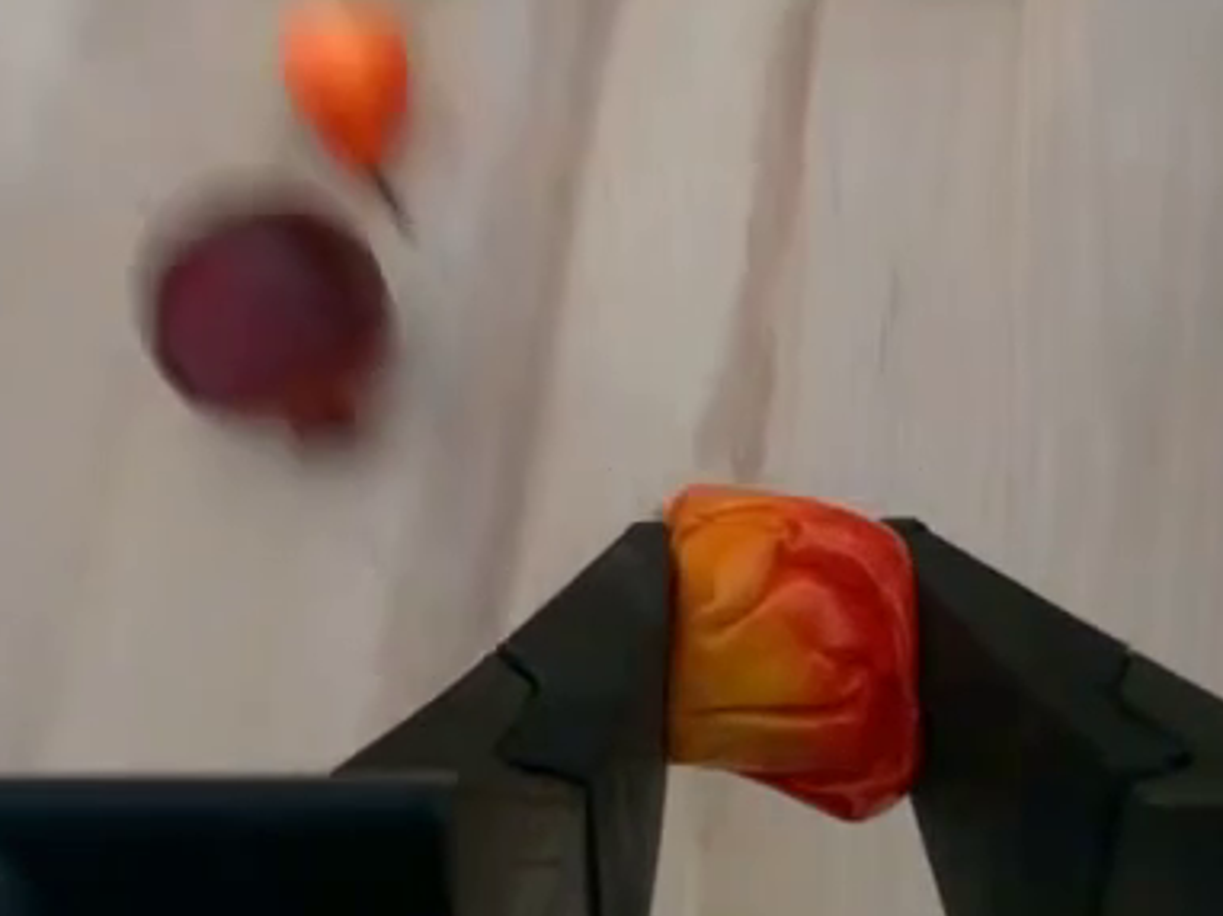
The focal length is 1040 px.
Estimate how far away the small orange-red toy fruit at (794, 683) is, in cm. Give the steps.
True span ≈ 2.6 cm
Edges: (791, 496), (796, 797)
Apparent span = √((796 − 791)² + (797 − 496)²) = 301 px
Distance from the camera = focal length × true span ÷ apparent span = 1040 × 2.6 ÷ 301 = 9.0 cm
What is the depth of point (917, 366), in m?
0.224
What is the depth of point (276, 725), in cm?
21.6
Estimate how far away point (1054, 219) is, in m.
0.230
